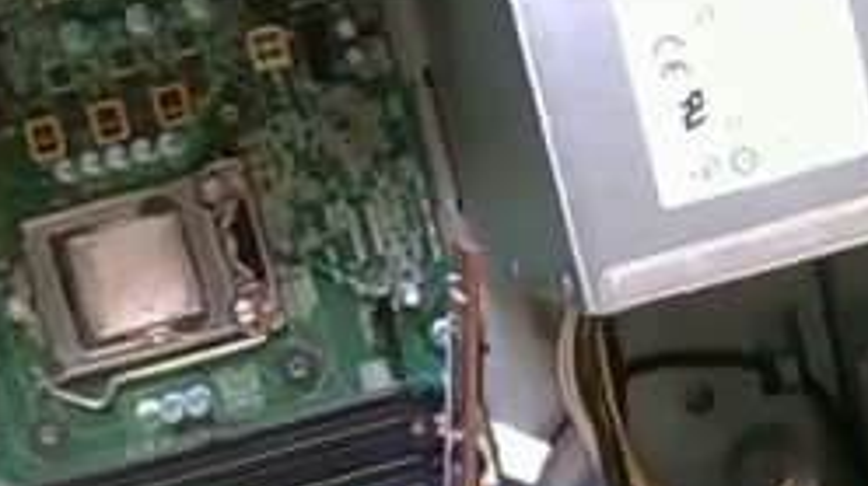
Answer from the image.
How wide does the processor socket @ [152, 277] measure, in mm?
69 millimeters
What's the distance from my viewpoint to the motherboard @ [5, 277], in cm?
39.6 centimeters
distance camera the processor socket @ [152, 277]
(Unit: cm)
39.3 centimeters
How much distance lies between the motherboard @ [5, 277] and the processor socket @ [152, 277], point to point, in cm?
4.3 centimeters
